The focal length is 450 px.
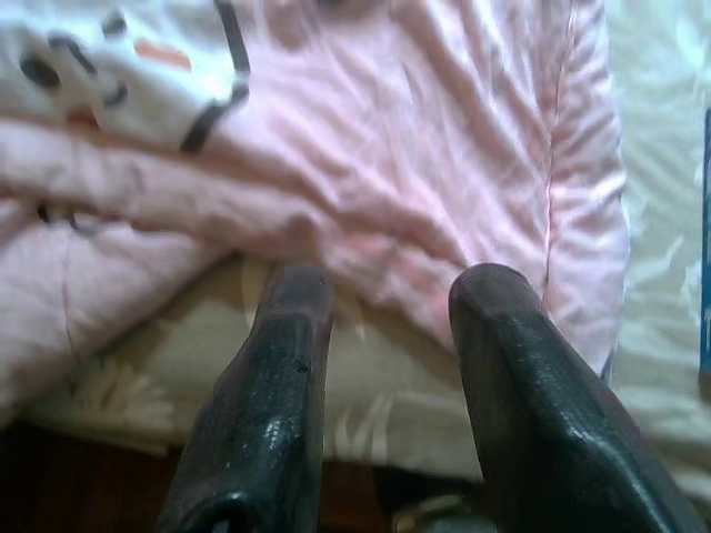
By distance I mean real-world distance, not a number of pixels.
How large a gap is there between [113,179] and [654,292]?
0.27 meters

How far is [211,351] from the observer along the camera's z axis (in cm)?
22.4

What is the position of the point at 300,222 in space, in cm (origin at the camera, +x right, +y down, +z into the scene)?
(-2.8, -2.0, 20.7)

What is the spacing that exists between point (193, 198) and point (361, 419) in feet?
0.45

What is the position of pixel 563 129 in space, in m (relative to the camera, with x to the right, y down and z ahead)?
(0.109, -0.073, 0.234)

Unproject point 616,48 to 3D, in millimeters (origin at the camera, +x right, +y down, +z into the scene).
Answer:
(156, -133, 268)

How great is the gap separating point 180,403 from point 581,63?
279 millimetres

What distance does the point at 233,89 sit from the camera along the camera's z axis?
218 millimetres

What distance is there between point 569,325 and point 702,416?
8.0 centimetres

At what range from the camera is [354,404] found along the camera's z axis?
225mm

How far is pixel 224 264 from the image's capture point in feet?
0.73

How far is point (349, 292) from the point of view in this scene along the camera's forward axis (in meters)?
0.22

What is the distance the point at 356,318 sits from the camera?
0.22 metres

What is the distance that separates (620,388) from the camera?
21.4 cm

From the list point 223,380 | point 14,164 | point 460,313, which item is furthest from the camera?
point 14,164

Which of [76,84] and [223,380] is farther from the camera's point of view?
[76,84]

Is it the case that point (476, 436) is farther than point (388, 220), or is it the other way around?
point (388, 220)

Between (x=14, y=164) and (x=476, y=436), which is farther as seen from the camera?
(x=14, y=164)

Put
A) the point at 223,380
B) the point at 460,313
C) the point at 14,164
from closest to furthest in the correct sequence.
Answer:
the point at 223,380 < the point at 460,313 < the point at 14,164

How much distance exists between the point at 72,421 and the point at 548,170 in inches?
11.39

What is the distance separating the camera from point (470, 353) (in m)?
0.09

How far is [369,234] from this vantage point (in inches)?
8.30

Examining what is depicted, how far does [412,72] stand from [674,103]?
15.7 cm
